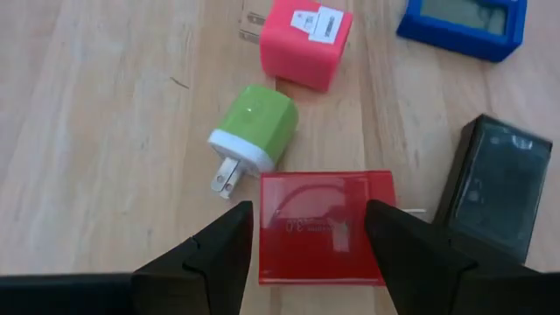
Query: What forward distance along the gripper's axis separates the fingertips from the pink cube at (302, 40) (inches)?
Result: It's 1.8 in.
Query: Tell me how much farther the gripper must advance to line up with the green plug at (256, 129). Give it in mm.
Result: 27 mm from the fingertips.
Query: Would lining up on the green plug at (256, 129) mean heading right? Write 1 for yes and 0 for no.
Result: 0
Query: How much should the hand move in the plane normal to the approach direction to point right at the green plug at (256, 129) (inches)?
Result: You'd move 0.8 in left and 1.0 in up.
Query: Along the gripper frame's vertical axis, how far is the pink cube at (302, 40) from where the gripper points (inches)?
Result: It's 2.5 in up.
